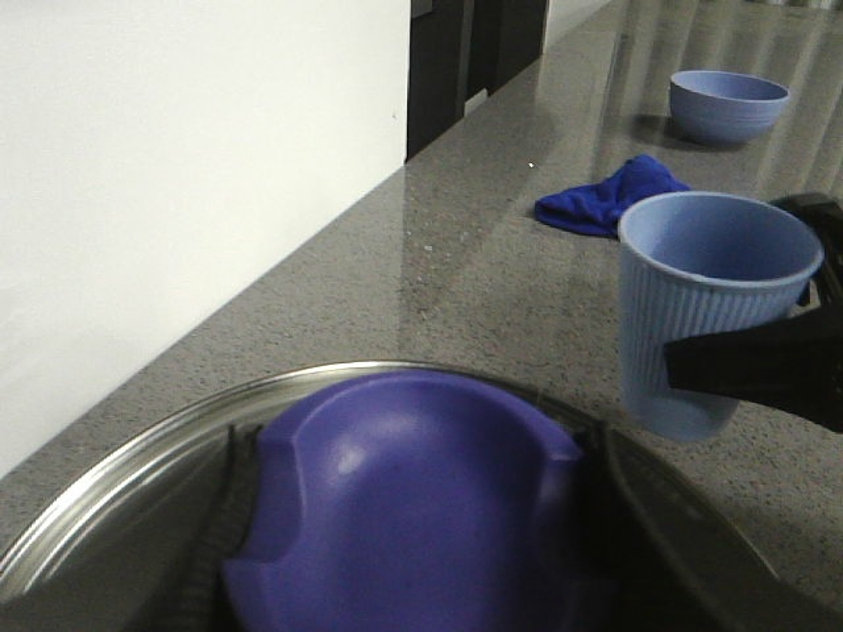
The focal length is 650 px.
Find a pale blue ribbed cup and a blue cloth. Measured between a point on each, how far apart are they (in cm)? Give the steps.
Pale blue ribbed cup: at (705, 282), depth ~ 27.5 cm
Blue cloth: at (614, 196), depth ~ 65.2 cm
Offset in the image plane ~ 11.6 cm
Depth offset = 65.2 - 27.5 = 37.7 cm
Distance = sqrt(offset in the image plane**2 + depth offset**2) = sqrt(11.6**2 + 37.7**2) = 39.4 cm
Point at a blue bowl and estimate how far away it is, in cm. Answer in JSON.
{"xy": [729, 105], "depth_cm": 79.8}
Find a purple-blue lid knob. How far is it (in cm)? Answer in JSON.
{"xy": [407, 489], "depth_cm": 11.2}
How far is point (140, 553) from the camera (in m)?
0.081
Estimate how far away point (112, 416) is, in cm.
38.0
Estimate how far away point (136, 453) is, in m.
0.180
